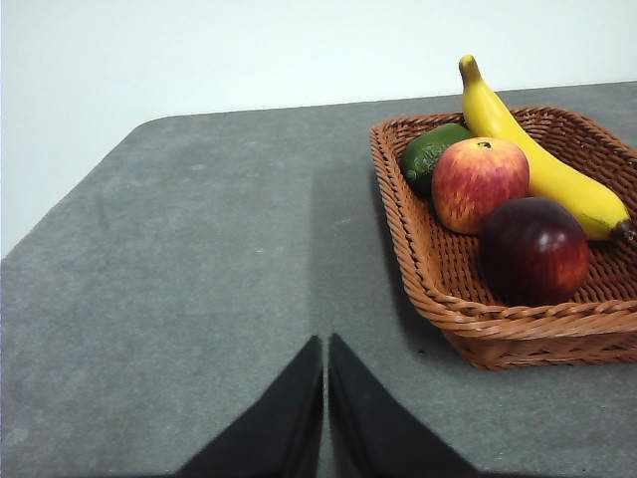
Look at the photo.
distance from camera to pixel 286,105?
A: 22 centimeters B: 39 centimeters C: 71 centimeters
C
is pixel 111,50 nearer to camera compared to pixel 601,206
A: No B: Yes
A
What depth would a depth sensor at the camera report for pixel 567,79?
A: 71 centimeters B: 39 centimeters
A
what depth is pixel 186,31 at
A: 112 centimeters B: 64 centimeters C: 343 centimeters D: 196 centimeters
B
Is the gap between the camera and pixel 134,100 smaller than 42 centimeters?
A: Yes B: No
B
